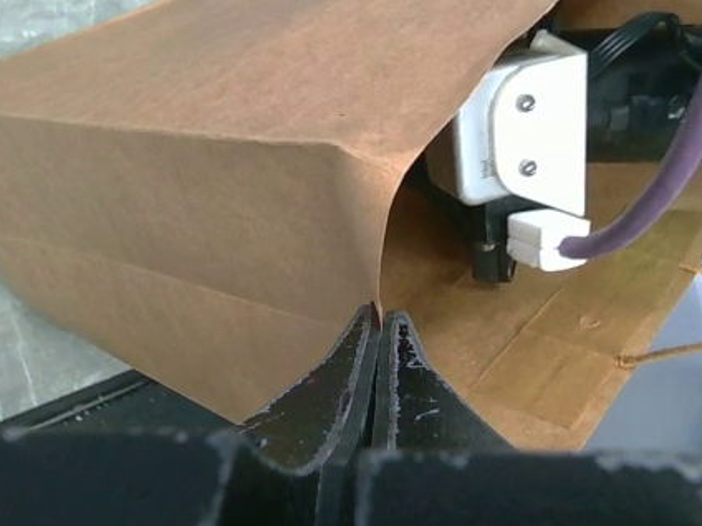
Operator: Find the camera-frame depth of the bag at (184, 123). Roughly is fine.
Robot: 166 mm.
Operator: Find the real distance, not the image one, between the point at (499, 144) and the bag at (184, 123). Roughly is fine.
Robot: 87 mm.
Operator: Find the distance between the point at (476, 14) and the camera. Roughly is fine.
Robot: 171 mm.
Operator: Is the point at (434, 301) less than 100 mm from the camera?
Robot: No.
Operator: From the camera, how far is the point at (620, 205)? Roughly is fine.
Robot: 292 mm.
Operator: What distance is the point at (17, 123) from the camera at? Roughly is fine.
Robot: 222 mm.
